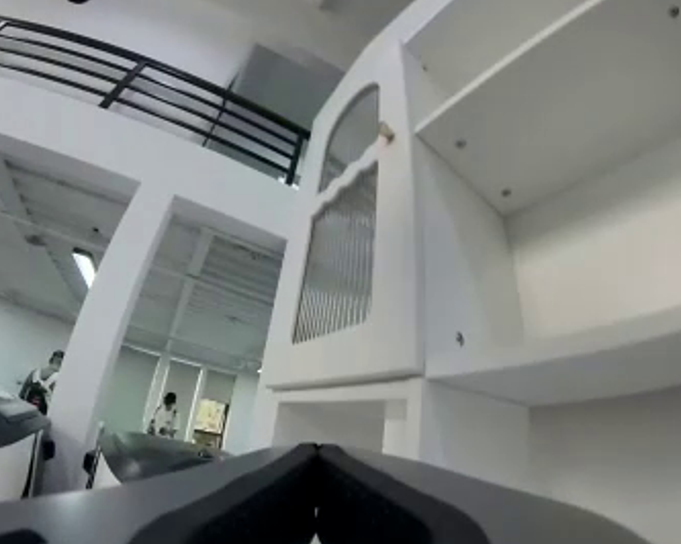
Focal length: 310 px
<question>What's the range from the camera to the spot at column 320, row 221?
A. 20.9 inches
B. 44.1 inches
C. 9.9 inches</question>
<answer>A</answer>
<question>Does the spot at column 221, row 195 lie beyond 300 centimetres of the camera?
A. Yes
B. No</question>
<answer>B</answer>
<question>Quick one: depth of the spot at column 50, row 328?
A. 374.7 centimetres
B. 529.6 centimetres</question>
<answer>A</answer>
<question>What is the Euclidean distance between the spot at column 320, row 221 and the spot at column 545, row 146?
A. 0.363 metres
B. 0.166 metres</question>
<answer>A</answer>
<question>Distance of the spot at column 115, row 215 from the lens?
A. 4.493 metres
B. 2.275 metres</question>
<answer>B</answer>
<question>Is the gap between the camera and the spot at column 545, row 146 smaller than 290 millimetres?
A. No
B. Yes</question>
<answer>A</answer>
